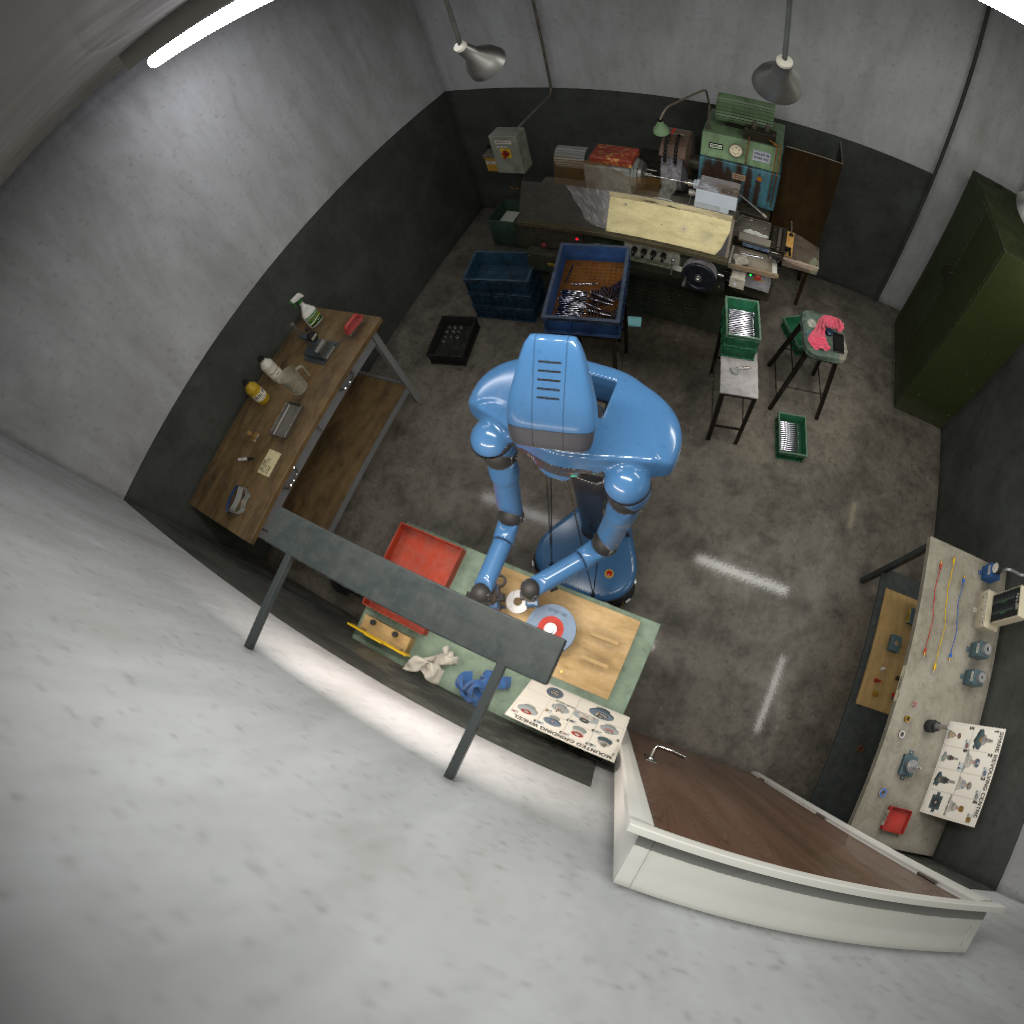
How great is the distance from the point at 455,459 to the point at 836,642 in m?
2.712

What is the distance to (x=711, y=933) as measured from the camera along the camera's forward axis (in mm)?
516

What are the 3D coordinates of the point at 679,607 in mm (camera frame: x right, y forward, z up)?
(963, 2689, -549)

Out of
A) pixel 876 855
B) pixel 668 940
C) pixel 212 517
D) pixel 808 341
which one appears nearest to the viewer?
pixel 668 940

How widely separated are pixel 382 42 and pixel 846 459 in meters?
4.294

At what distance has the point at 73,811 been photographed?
0.247m

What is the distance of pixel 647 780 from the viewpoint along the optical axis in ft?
3.765

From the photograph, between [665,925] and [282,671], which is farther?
[282,671]

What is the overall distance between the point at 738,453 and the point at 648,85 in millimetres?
2658

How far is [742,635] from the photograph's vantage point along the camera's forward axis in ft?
8.382

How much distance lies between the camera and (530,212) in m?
2.731

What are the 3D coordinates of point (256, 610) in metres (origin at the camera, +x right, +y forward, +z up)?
(-0.923, 1.595, -0.356)

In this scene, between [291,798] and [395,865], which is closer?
[395,865]

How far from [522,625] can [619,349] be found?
2855mm

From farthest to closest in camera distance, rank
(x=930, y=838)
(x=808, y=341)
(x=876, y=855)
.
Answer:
(x=808, y=341)
(x=930, y=838)
(x=876, y=855)

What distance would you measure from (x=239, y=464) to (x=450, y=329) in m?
1.972

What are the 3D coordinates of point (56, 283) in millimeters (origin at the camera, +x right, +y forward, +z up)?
(-2037, 1357, 1022)

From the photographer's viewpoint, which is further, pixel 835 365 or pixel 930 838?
pixel 835 365

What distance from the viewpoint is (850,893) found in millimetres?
515

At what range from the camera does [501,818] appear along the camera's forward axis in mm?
791

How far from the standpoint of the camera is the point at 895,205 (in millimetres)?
2236

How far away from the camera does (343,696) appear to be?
1144mm

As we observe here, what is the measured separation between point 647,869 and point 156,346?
2.891m
